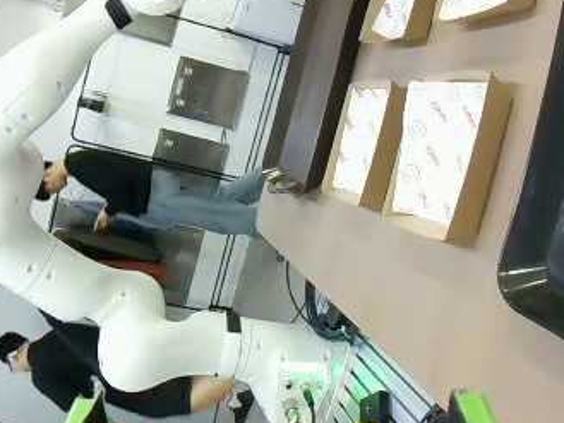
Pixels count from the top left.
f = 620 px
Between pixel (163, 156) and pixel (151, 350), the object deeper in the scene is pixel (163, 156).
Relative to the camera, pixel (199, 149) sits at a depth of 4.394 meters.
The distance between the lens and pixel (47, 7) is 3.986 meters.
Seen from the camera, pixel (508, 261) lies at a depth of 0.401 meters.
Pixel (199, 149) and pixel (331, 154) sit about 3.611 meters from each other.
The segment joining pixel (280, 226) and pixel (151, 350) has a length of 0.289 meters.
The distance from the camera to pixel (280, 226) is 1.024 meters.
